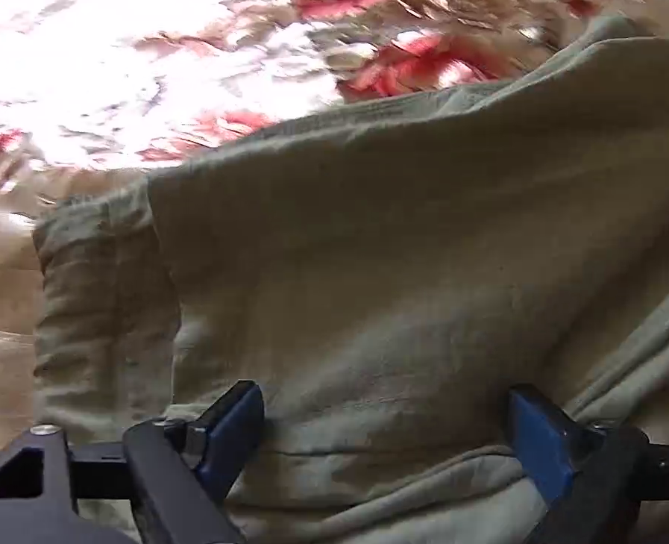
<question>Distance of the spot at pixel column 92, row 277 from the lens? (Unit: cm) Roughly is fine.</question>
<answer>Roughly 19 cm</answer>
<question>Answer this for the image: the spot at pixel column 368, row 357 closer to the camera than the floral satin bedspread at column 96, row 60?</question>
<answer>Yes</answer>
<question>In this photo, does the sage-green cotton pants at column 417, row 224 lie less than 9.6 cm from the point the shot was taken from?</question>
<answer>No</answer>
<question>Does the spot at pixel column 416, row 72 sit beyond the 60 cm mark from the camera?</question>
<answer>No</answer>
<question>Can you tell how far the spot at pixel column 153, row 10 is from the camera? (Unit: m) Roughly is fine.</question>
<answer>Roughly 0.42 m</answer>
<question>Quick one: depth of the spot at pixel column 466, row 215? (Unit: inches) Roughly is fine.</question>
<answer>Roughly 6 in</answer>
